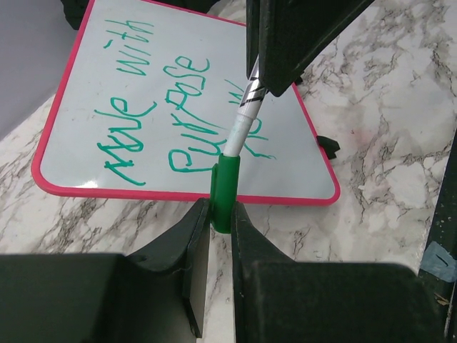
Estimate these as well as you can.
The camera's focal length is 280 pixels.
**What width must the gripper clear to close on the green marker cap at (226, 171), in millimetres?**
~13 millimetres

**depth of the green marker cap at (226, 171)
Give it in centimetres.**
~13.8 centimetres

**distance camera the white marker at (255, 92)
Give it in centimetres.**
~13.0 centimetres

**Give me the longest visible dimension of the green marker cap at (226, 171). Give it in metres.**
~0.040 metres

